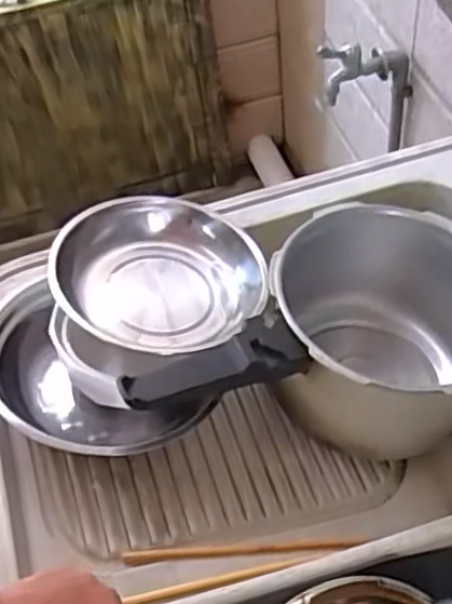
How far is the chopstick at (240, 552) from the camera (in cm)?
60.0
